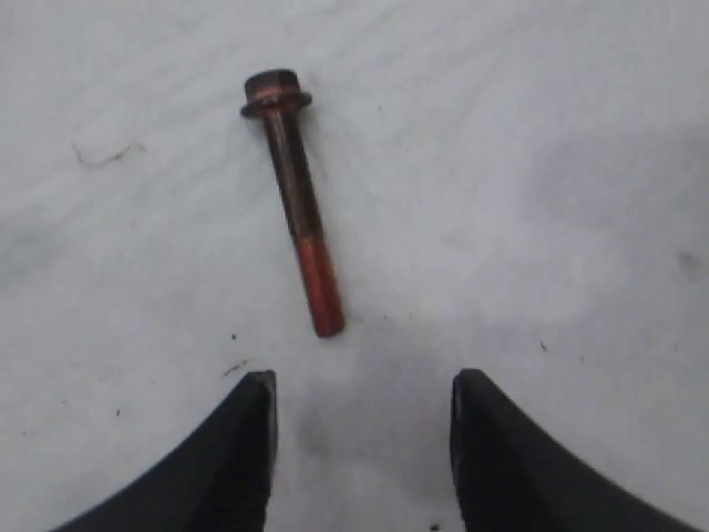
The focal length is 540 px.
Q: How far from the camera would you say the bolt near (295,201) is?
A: 15.0 centimeters or so.
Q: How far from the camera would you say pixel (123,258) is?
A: 17.0 centimeters or so.
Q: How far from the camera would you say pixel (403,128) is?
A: 16.4 centimeters or so.
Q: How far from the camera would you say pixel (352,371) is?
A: 16.9 centimeters or so.
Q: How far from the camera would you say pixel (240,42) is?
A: 16.4 centimeters or so.
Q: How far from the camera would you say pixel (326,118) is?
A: 16.5 centimeters or so.
